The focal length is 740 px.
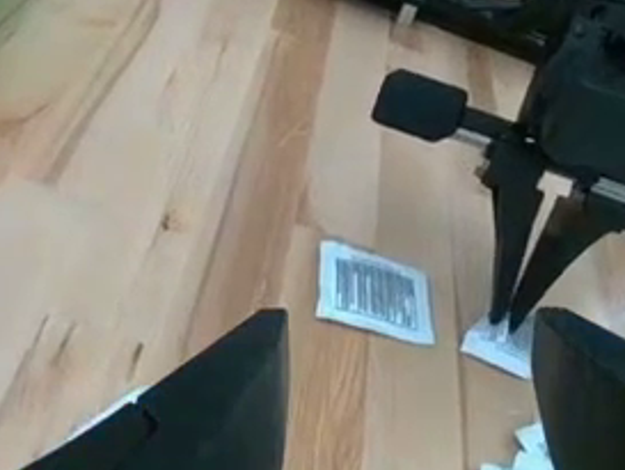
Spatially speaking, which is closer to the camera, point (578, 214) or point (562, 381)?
point (562, 381)

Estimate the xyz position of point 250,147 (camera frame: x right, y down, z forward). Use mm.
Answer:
(-34, -48, 411)

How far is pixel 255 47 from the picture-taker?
492mm

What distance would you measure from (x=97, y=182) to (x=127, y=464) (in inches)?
12.03

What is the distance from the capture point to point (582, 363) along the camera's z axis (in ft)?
0.285

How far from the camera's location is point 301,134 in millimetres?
436

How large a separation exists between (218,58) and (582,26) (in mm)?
236

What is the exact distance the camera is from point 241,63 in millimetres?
472

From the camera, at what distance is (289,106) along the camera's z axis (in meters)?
0.452

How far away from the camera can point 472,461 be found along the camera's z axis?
0.305 metres

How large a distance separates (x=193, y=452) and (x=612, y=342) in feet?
0.179

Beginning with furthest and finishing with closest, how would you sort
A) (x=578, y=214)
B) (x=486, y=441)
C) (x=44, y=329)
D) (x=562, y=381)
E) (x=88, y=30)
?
(x=88, y=30) > (x=578, y=214) > (x=486, y=441) > (x=44, y=329) > (x=562, y=381)

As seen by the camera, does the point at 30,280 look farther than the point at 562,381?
Yes

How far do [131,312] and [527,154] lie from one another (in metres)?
0.188

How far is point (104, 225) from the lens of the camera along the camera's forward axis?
33.6cm

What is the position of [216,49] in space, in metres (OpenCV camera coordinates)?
(-0.061, -0.118, 0.473)

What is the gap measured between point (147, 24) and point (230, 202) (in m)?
0.163

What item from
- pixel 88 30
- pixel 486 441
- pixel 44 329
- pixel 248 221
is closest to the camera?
pixel 44 329

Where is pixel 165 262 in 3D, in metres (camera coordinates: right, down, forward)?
(-0.064, 0.012, 0.331)

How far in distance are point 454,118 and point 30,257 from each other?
196 mm

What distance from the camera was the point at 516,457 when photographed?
31.0 centimetres

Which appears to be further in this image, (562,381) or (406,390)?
(406,390)

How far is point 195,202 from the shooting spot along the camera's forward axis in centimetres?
36.4
